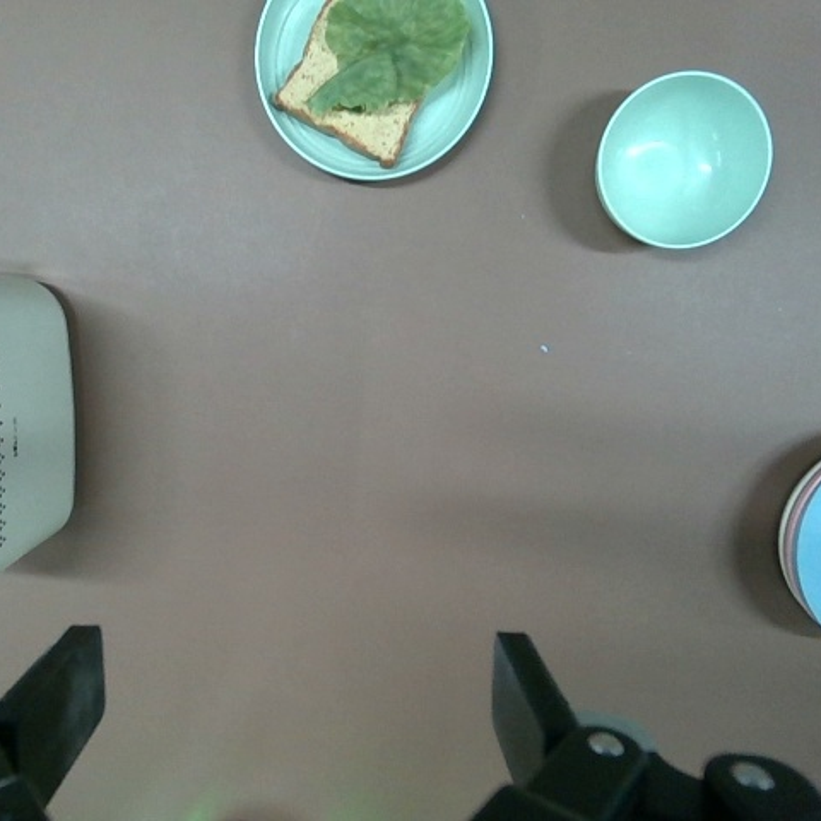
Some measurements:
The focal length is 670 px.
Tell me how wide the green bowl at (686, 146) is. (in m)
~0.14 m

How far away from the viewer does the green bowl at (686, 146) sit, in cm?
~55 cm

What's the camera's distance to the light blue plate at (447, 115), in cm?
~56 cm

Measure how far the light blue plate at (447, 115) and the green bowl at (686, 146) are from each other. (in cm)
~20 cm

